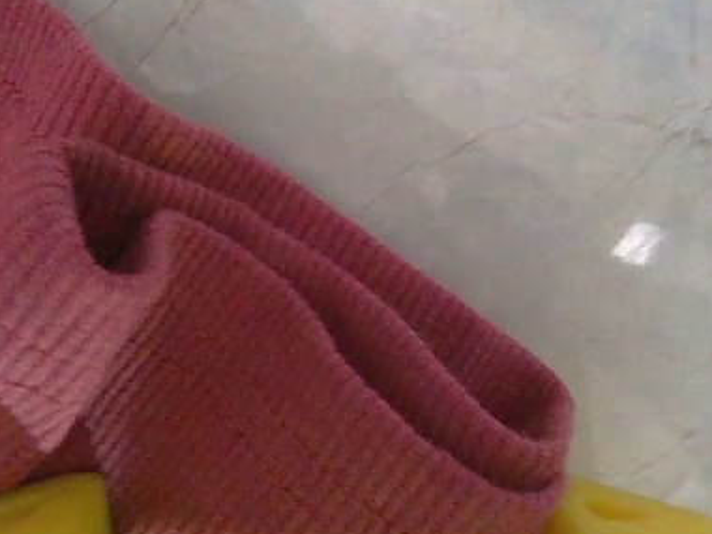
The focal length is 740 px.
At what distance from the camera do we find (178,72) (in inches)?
3.37

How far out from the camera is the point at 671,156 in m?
0.093

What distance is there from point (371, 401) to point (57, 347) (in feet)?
0.099

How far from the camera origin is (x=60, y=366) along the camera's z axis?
67mm

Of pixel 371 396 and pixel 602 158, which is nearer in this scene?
pixel 371 396

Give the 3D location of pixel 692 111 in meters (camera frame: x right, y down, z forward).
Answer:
(0.041, -0.019, 0.093)

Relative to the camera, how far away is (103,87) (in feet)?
0.262

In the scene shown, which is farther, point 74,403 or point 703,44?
point 703,44

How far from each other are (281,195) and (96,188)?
0.068 feet

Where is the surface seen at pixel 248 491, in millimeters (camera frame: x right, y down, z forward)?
(-11, 23, 77)

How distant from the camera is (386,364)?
0.079 m

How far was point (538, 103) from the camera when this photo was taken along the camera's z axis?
0.091 meters

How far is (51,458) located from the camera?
0.078 metres

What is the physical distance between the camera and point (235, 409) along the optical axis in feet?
0.248

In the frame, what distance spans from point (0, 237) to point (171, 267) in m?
0.016

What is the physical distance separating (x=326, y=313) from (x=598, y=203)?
3.8 cm

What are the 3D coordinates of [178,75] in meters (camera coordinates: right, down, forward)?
(-0.021, -0.023, 0.086)

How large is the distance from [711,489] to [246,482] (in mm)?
64

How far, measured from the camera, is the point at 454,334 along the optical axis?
0.088 meters

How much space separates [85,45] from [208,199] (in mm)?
24
